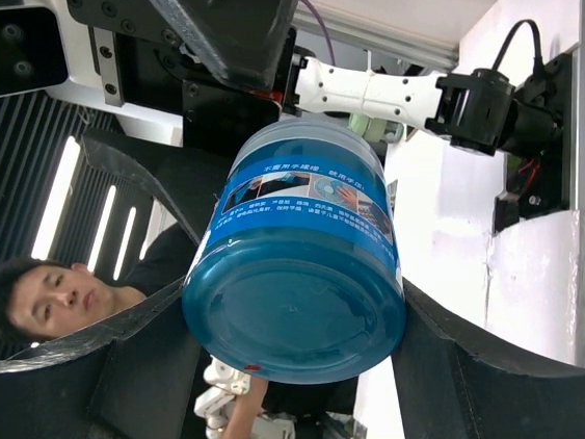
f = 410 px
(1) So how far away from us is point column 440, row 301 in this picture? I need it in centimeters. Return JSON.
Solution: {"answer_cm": 65.2}
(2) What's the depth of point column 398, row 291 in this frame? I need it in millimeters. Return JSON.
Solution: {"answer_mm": 102}
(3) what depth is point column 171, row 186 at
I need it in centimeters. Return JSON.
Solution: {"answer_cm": 19.3}
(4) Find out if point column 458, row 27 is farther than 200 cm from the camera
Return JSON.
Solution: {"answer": false}
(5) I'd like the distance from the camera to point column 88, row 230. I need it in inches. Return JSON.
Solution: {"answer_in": 151.6}
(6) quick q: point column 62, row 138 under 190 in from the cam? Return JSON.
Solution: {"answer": true}
